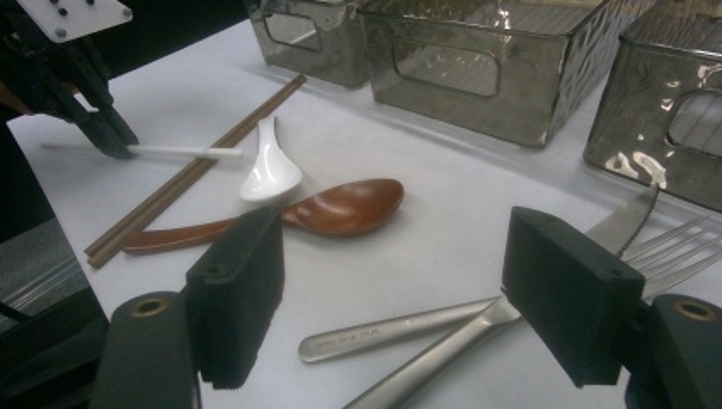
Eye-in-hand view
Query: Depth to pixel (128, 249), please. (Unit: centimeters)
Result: 23.6
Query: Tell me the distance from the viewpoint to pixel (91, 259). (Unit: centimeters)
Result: 23.6
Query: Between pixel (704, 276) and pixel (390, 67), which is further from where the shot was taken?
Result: pixel (390, 67)
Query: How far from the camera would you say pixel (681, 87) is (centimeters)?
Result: 16.8
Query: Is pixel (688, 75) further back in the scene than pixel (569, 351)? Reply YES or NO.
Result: YES
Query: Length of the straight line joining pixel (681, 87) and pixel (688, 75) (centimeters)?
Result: 0.6
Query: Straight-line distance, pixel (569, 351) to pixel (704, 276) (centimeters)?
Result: 14.9
